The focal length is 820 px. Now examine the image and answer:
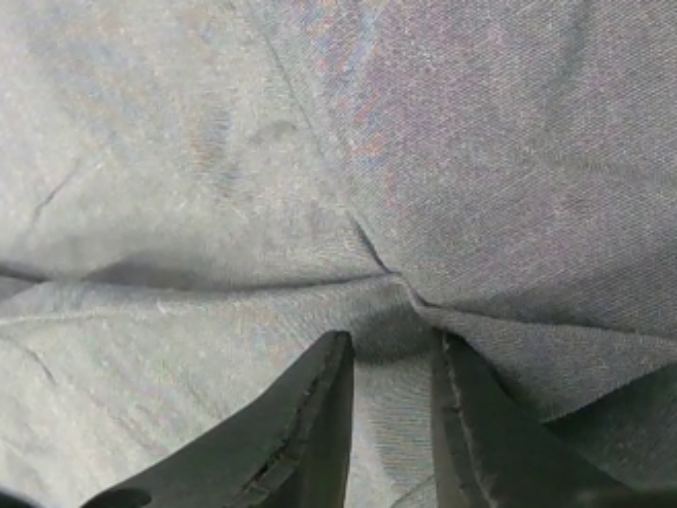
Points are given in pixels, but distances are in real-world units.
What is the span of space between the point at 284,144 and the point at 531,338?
0.192ft

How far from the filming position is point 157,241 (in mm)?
181

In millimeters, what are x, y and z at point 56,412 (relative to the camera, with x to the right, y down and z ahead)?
(-73, 41, 221)

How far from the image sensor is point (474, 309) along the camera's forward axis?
129 millimetres

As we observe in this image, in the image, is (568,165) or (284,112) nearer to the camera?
(568,165)

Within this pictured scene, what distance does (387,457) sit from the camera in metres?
0.157

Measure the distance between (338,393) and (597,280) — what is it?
44mm

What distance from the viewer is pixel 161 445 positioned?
0.197 metres

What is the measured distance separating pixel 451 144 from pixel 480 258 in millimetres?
18

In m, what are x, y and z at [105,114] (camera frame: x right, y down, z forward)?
(-0.048, -0.029, 0.173)

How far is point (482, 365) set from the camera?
0.122 m

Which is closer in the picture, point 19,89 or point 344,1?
point 344,1

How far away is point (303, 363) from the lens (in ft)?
0.416

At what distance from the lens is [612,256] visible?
0.368 feet

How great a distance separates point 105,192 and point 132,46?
3.5cm

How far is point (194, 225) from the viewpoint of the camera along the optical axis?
0.172m

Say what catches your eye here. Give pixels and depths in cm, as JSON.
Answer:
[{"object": "shirt", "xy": [540, 52], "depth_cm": 10.7}]

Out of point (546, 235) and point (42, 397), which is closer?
point (546, 235)
